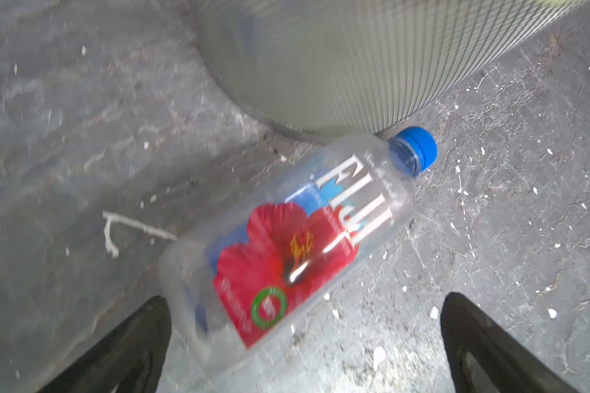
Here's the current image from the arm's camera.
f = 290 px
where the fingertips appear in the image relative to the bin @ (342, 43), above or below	Below.
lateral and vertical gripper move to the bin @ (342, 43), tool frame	Right 1.5cm, up 7.3cm.
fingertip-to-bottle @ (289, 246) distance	3.8cm.
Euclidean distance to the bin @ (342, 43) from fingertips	10.2cm.
